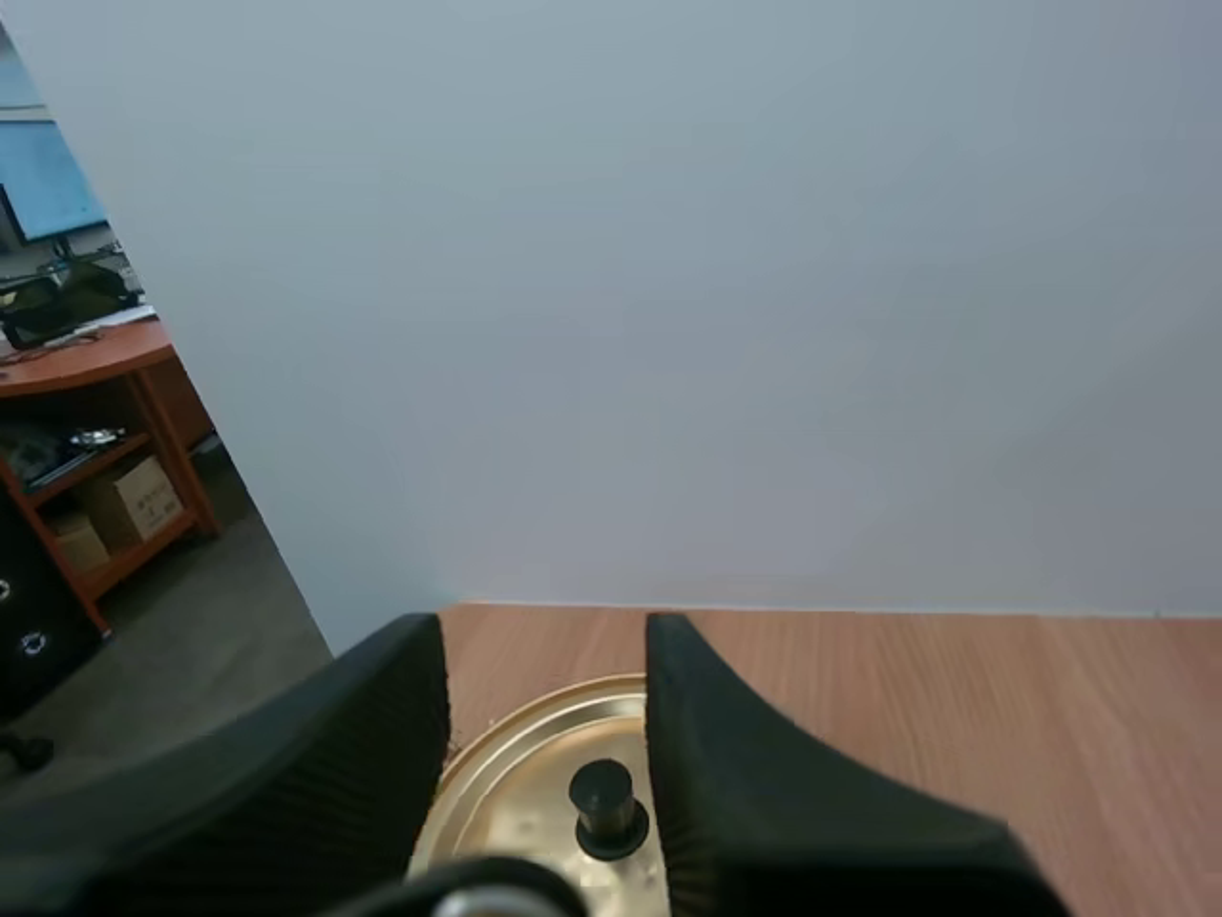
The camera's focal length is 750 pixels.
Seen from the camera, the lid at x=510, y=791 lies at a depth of 307 mm.
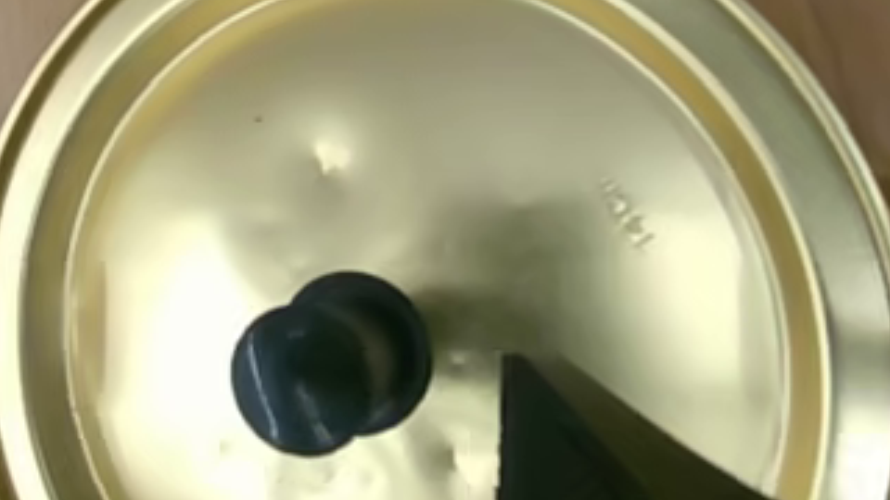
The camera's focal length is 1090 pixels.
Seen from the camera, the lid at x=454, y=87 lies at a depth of 186 mm.
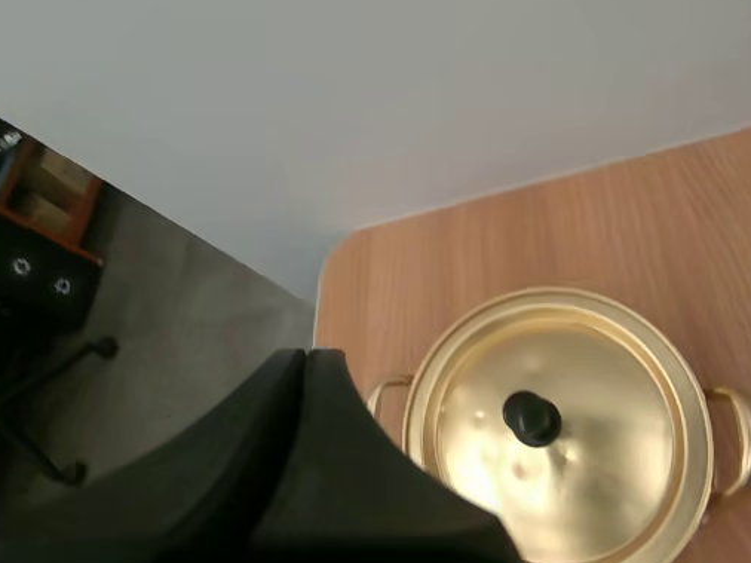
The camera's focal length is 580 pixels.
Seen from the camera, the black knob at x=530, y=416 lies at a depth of 301 mm.
